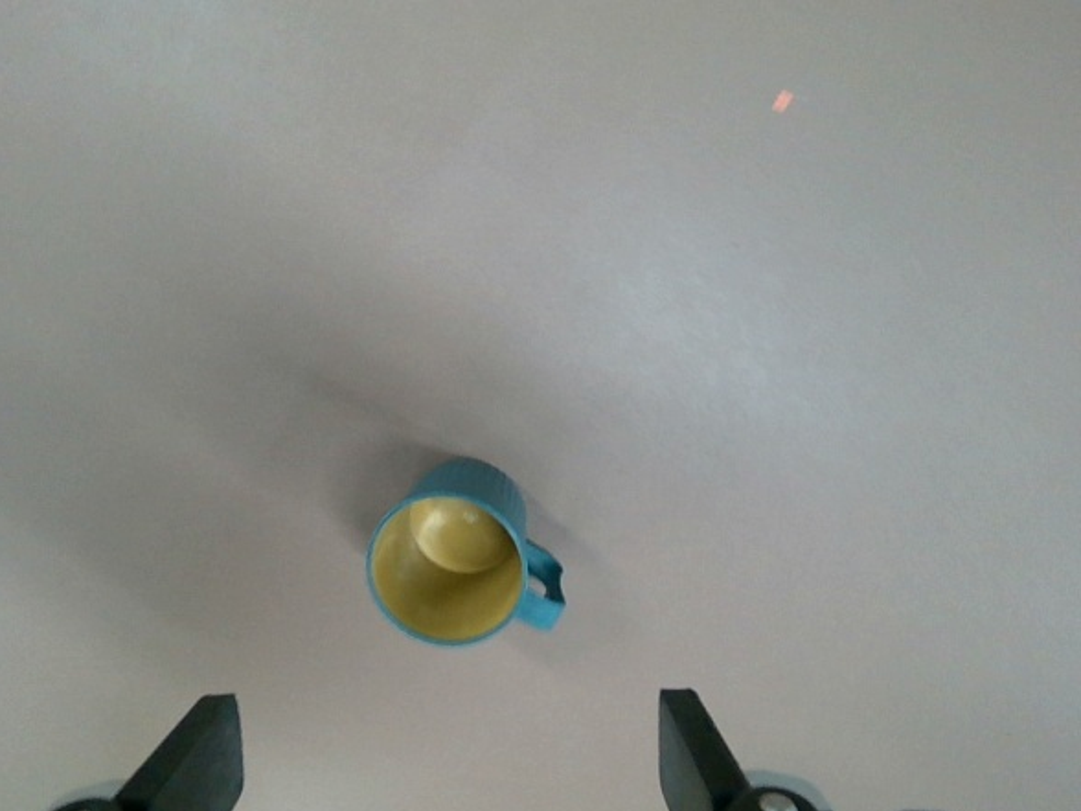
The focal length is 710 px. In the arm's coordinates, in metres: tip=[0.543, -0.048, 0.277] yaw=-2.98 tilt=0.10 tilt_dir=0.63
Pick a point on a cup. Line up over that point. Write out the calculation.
Cup: at (453, 561)
Going straight down, the gripper lands at: (517, 467)
Offset right in the picture ≈ -0.039 m
Offset up in the picture ≈ -0.055 m
Picture right, in the arm's axes = (cos(yaw), sin(yaw)) = (cos(-2.98), sin(-2.98)) = (-0.987, -0.161)
Picture up, in the arm's axes = (-sin(yaw), cos(yaw)) = (0.161, -0.987)
Move = offset right × picture right + offset up × picture up = -0.039 × (-0.987, -0.161) + (-0.055) × (0.161, -0.987) = (0.030, 0.061) m
Goal = tip + move = (0.543, -0.048) + (0.030, 0.061) = (0.573, 0.013) m
Length of the move = √(0.030² + 0.061²) = 0.068 m
Already lined up (within 0.02 m)? 0.068 ≥ 0.02, so no
